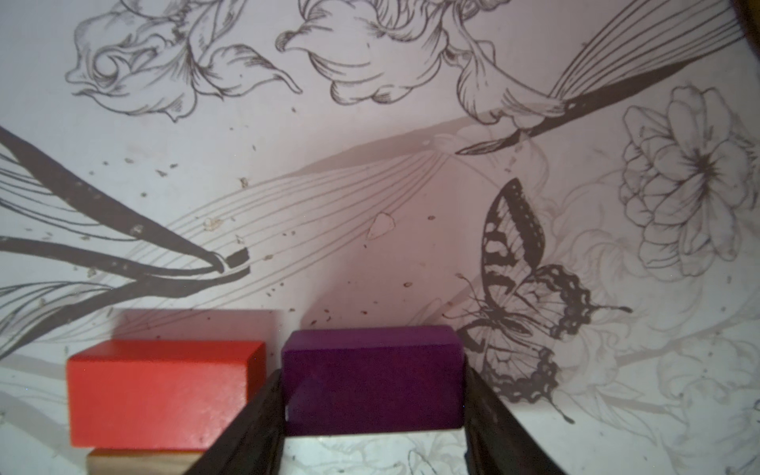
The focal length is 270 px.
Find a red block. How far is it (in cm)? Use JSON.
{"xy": [154, 394], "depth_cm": 8.9}
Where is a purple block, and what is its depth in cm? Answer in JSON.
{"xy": [365, 380], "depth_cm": 8.6}
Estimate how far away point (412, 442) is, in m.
0.104
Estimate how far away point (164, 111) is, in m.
0.099
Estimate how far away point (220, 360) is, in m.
0.088
